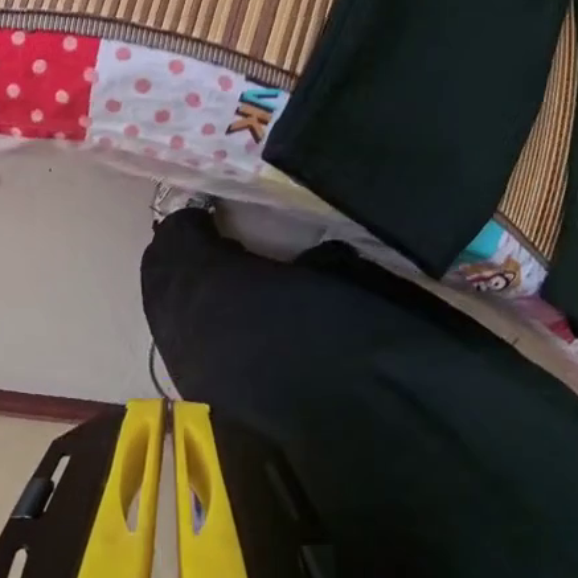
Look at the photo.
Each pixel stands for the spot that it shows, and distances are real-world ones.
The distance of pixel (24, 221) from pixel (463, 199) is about 88 centimetres.
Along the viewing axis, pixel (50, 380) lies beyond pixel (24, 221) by 18 centimetres.
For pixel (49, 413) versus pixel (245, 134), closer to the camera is pixel (245, 134).
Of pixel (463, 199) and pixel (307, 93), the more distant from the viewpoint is pixel (463, 199).
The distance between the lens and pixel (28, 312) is 84 centimetres.
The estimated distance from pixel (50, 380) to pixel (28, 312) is 24 centimetres.
